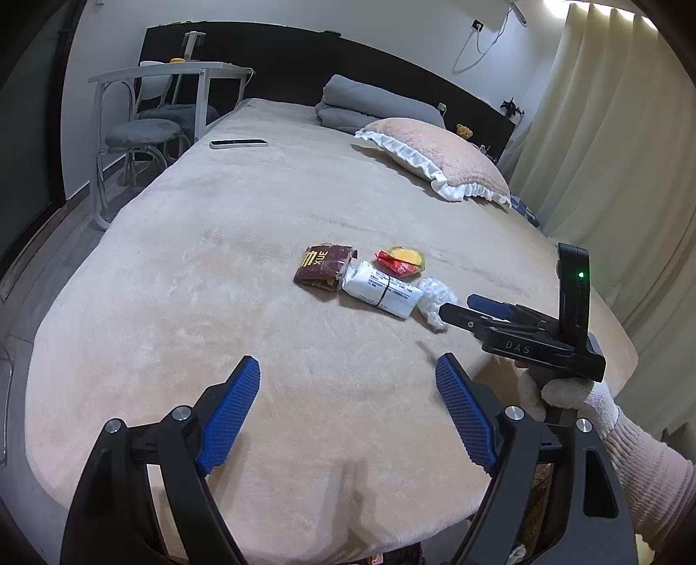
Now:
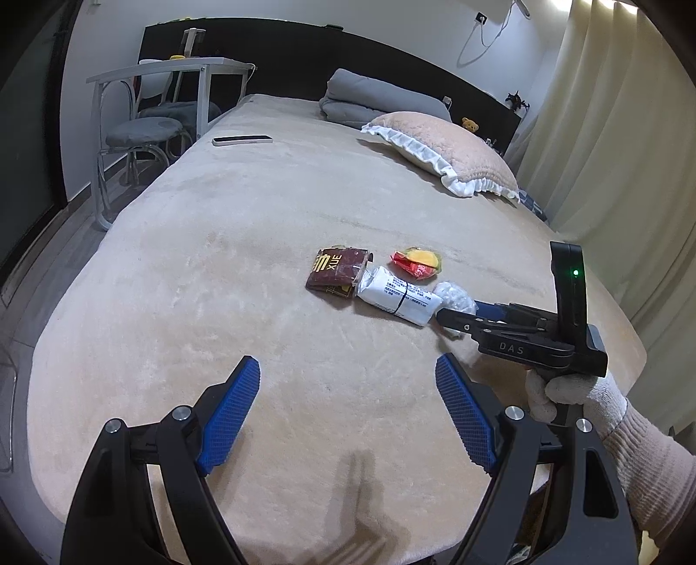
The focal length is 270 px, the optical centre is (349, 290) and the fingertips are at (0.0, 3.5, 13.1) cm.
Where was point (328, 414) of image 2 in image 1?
[311, 396]
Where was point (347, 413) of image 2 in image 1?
[329, 396]
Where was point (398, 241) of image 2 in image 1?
[383, 241]
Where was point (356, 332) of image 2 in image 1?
[339, 322]
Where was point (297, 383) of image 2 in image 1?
[282, 366]
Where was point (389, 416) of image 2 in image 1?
[369, 400]
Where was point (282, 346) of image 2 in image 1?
[270, 332]
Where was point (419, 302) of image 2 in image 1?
[401, 294]
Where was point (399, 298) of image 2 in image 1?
[382, 290]
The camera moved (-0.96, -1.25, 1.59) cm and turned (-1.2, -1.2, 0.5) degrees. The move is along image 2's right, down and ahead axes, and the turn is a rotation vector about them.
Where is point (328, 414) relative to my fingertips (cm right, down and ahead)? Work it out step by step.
Match in image 1: (311, 396)
Lens distortion: too large to triangulate
Estimated depth ≈ 17.9 cm
Right of the camera ≈ -1.5 cm
Down from the camera ≈ 8.9 cm
Offset = (right, down, depth) − fingertips = (-1.5, 8.9, 17.9) − (0.0, 3.5, 13.1) = (-1.5, 5.4, 4.8) cm
Would closing now pinch that exact spot? no
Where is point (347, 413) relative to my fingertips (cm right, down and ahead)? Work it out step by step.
Match in image 1: (329, 396)
Lens distortion: too large to triangulate
Estimated depth ≈ 18.4 cm
Right of the camera ≈ -0.1 cm
Down from the camera ≈ 9.1 cm
Offset = (right, down, depth) − fingertips = (-0.1, 9.1, 18.4) − (0.0, 3.5, 13.1) = (-0.1, 5.6, 5.3) cm
Would closing now pinch that exact spot? no
